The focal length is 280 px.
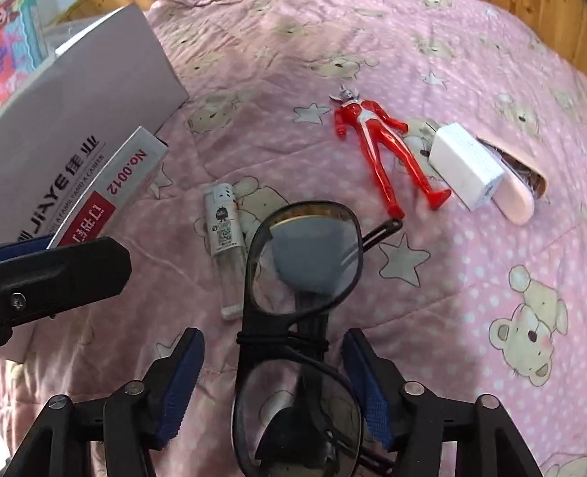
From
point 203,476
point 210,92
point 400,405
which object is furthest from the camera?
point 210,92

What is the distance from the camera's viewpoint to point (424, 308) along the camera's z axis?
0.389 ft

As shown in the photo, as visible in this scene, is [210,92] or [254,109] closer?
[254,109]

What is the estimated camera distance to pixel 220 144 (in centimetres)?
19.3

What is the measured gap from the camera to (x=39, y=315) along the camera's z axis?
50mm

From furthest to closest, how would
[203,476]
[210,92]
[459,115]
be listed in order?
[210,92]
[459,115]
[203,476]

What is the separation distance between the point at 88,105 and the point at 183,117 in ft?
0.298

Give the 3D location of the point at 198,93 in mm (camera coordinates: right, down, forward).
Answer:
(-92, -148, 242)

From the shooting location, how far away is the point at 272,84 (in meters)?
0.221

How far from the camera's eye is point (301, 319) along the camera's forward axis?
11.3 centimetres

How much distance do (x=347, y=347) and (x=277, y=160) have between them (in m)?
0.123

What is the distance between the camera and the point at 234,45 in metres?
0.291

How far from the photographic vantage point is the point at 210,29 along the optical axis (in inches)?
13.19

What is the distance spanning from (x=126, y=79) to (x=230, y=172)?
0.427 ft

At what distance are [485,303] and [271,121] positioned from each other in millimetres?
184

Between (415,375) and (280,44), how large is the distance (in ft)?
1.098

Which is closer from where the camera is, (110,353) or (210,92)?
(110,353)

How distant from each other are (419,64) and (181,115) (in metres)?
0.235

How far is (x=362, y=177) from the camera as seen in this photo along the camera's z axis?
158 millimetres

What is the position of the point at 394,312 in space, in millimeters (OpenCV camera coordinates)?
(47, 34, 120)

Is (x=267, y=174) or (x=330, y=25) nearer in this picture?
(x=267, y=174)

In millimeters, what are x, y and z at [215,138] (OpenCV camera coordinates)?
(-58, -77, 198)

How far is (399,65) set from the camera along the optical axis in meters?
0.214
